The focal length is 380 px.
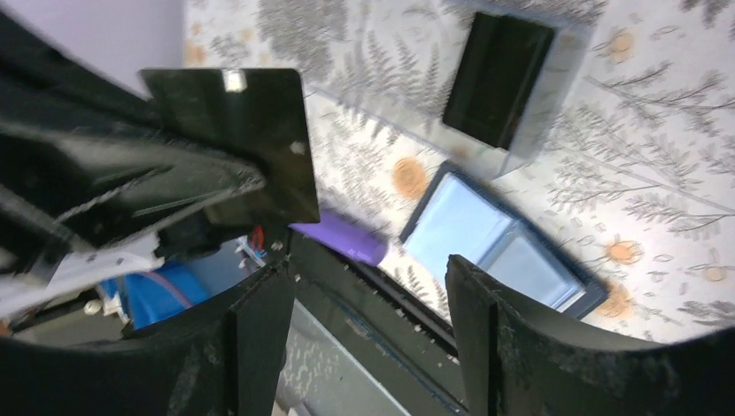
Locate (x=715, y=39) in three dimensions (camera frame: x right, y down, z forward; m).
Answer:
(0.186, -0.090, 0.201)

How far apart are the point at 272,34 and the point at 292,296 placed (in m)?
0.405

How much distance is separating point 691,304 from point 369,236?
26.6cm

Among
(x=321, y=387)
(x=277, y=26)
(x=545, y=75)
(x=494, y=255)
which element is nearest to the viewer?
(x=545, y=75)

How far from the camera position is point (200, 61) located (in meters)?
0.593

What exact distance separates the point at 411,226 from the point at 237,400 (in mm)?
289

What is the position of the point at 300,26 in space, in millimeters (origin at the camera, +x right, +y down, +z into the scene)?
(-73, -197, 419)

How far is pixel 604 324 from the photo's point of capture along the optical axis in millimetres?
275

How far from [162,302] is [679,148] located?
0.844 metres

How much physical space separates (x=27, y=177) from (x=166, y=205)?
0.147 feet

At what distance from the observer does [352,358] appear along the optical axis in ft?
1.660

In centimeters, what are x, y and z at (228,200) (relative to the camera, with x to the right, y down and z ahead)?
(-6.1, -0.3, 16.9)

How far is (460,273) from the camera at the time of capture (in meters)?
0.122

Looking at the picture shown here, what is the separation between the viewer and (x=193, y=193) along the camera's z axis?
0.159m

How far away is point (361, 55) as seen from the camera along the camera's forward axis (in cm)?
37.0

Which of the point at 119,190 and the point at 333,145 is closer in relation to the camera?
the point at 119,190

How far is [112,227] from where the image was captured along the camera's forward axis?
16.1 cm

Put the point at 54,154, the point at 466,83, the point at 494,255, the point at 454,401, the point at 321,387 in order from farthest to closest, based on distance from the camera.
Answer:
1. the point at 321,387
2. the point at 454,401
3. the point at 494,255
4. the point at 466,83
5. the point at 54,154

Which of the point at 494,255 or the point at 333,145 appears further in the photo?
the point at 333,145

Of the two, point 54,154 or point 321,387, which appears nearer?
point 54,154

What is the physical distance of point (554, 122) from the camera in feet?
0.872

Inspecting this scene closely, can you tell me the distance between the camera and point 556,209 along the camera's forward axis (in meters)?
0.280

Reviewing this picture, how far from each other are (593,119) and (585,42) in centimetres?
4.8
